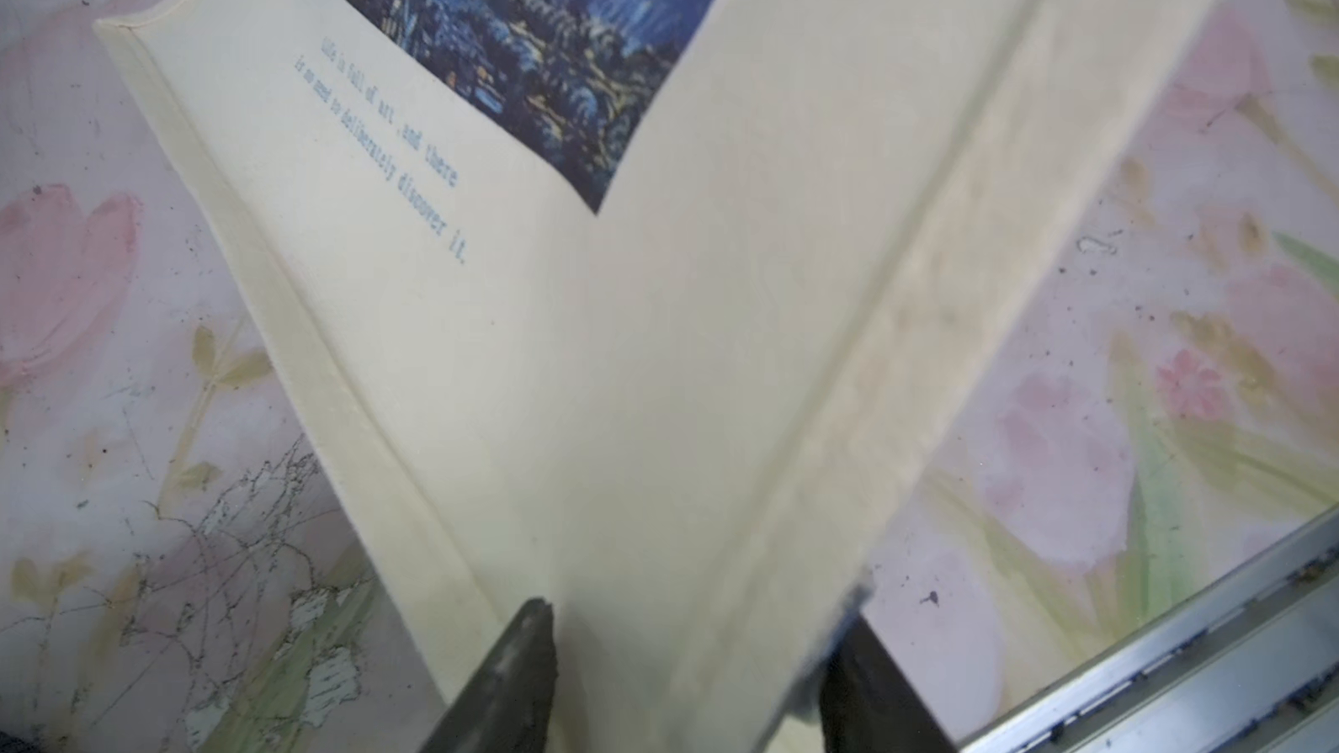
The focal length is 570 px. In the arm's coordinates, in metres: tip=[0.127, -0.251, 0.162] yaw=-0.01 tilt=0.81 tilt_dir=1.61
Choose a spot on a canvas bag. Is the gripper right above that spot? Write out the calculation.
Canvas bag: at (643, 183)
Spot straight below the gripper: (703, 568)
Gap right in the picture ≈ -0.007 m
Gap up in the picture ≈ 0.070 m
Picture right, in the arm's axes = (cos(yaw), sin(yaw)) = (cos(-0.01), sin(-0.01)) = (1.000, -0.010)
Picture up, in the arm's axes = (-sin(yaw), cos(yaw)) = (0.010, 1.000)
Move = gap right · picture right + gap up · picture up = -0.007 · (1.000, -0.010) + 0.070 · (0.010, 1.000) = (-0.006, 0.070) m
Target = tip + move = (0.127, -0.251) + (-0.006, 0.070) = (0.121, -0.181) m
Length of the move = √((-0.006)² + 0.070²) = 0.070 m
Lined up (within 0.02 m)? 0.070 ≥ 0.02, so no
